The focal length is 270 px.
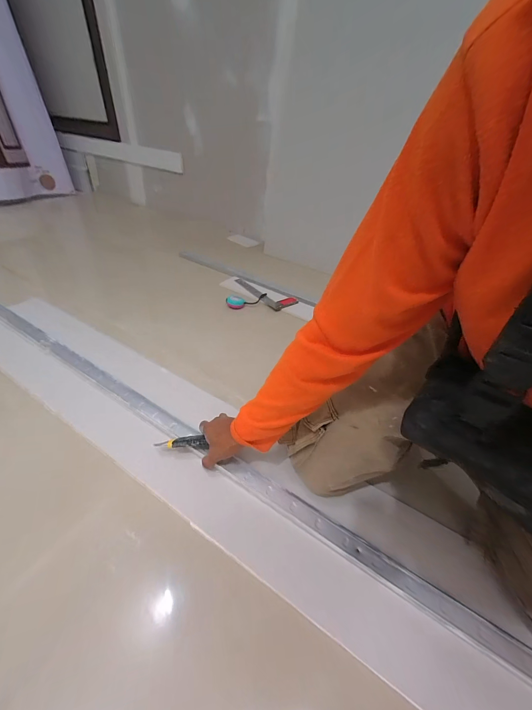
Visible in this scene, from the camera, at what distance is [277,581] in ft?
1.399

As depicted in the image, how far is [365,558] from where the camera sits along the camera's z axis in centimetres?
44.1

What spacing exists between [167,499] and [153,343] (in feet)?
1.616

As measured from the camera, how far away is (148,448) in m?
0.560

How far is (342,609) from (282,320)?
0.814 metres

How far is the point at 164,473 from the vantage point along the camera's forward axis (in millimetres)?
530

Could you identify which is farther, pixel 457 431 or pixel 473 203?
pixel 457 431

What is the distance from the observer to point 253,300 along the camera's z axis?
3.662ft

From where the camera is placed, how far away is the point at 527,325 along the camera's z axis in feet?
0.592

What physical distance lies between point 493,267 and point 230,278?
45.36 inches

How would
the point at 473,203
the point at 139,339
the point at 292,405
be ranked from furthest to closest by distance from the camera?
the point at 139,339 → the point at 292,405 → the point at 473,203

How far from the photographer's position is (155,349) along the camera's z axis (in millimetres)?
821

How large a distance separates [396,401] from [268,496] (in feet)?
0.959

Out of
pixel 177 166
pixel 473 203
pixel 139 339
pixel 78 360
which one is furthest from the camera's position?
pixel 177 166

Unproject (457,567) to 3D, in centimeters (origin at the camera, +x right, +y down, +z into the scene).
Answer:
(32.6, 36.6, 46.2)

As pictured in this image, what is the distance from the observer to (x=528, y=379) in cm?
19.3

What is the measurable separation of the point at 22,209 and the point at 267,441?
2.697 meters

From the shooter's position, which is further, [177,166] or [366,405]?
[177,166]

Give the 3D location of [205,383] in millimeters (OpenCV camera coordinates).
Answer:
(-171, 82, 732)

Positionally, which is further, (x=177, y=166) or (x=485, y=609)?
(x=177, y=166)

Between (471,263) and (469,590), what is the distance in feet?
1.781

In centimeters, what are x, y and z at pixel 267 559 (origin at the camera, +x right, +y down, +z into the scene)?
(0.0, 35.0, 44.8)

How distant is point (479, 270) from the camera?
19.2cm
